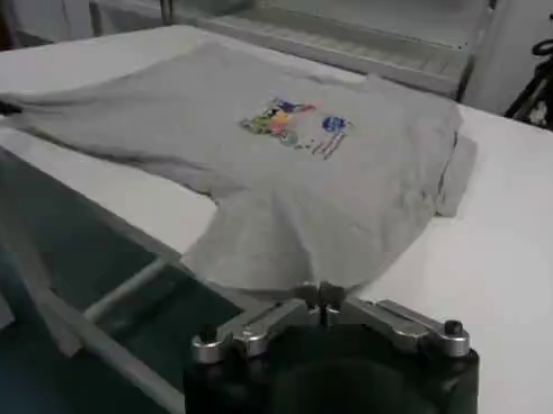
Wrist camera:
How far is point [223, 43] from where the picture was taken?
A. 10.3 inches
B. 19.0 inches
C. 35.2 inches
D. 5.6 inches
C

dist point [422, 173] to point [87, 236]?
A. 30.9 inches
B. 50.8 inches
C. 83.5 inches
B

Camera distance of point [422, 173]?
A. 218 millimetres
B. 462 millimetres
B

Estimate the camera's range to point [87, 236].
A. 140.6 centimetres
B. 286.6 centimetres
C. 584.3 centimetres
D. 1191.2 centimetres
A

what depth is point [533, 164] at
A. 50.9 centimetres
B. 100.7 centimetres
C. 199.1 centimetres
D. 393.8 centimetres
A

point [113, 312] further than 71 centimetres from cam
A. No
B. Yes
B

